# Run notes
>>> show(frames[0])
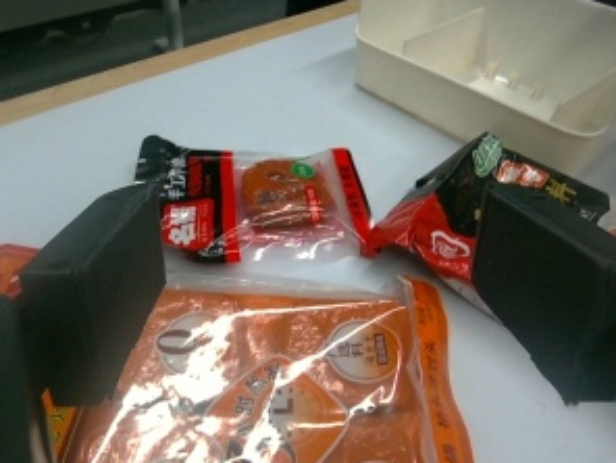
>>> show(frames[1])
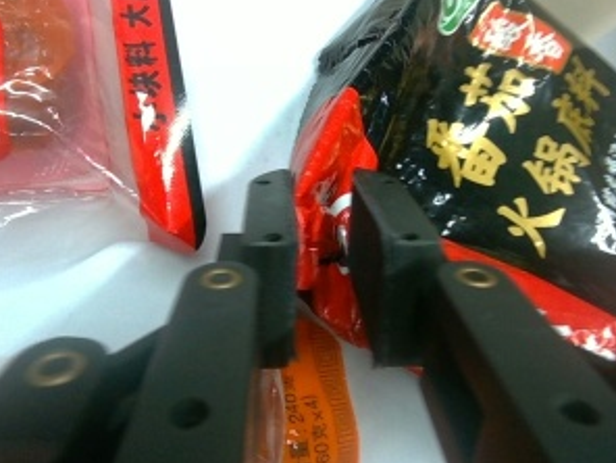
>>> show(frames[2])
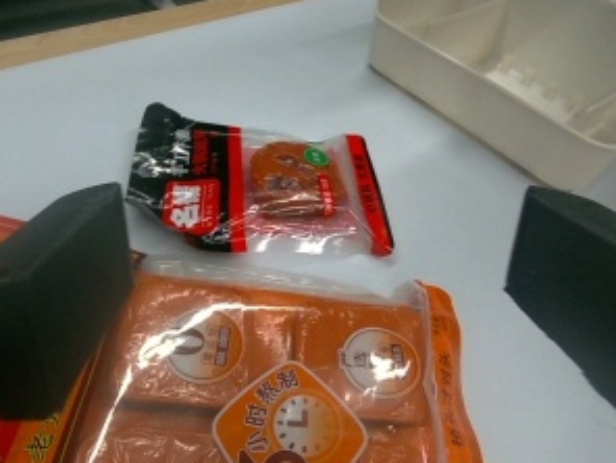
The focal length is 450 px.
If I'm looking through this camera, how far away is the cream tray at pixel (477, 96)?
I'd estimate 0.35m.
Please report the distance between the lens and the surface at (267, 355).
It's roughly 0.20m from the lens.
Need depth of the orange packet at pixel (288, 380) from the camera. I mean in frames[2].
Roughly 0.19m.
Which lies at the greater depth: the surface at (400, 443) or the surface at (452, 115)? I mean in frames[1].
The more distant is the surface at (452, 115).
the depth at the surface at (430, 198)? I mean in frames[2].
It's 0.32m away.
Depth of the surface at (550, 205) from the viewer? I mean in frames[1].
That's 0.13m.
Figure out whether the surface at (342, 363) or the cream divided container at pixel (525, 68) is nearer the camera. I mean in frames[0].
It's the surface at (342, 363).
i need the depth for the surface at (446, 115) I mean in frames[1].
0.14m or so.
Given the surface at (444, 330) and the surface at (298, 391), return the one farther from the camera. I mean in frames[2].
That would be the surface at (444, 330).
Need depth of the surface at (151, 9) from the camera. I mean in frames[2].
1.70m or so.
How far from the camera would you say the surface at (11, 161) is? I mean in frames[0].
I'd estimate 0.33m.
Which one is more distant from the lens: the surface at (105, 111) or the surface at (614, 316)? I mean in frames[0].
The surface at (105, 111), I'd say.
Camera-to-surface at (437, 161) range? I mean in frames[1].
Estimated at 0.12m.
